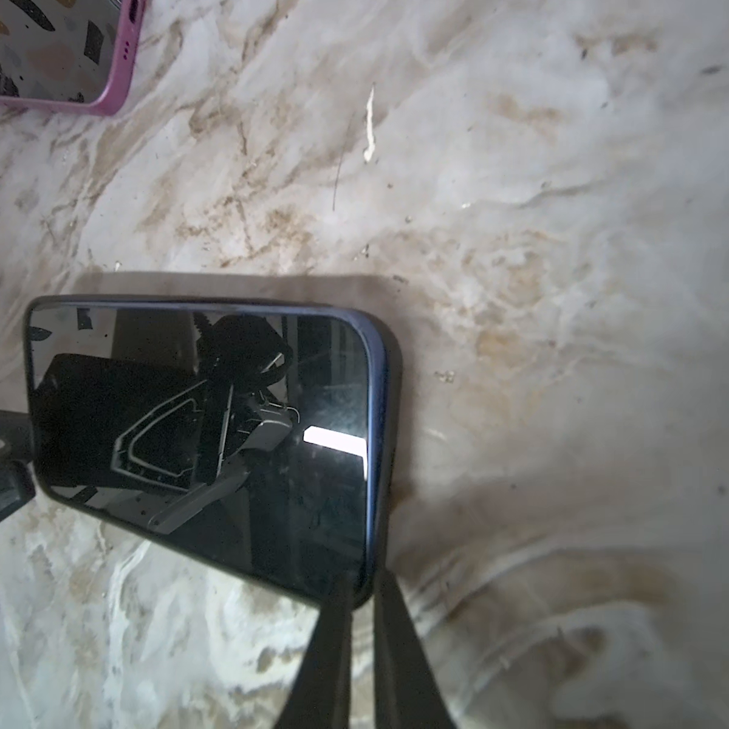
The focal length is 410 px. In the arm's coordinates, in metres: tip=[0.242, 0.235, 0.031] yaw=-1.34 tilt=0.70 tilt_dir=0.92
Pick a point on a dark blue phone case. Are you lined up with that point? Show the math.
Dark blue phone case: pixel (383, 441)
Spot straight below the gripper: (370, 585)
Error right in the picture ≈ 0.004 m
Error up in the picture ≈ 0.033 m
Picture right, in the arm's axes = (cos(yaw), sin(yaw)) = (cos(-1.34), sin(-1.34)) = (0.229, -0.973)
Picture up, in the arm's axes = (-sin(yaw), cos(yaw)) = (0.973, 0.229)
Move = error right · picture right + error up · picture up = 0.004 · (0.229, -0.973) + 0.033 · (0.973, 0.229) = (0.033, 0.004) m
New position = tip + move = (0.242, 0.235) + (0.033, 0.004) = (0.275, 0.239) m
Distance to move = √(0.033² + 0.004²) = 0.033 m
Lined up (within 0.02 m)? 0.033 ≥ 0.02, so no
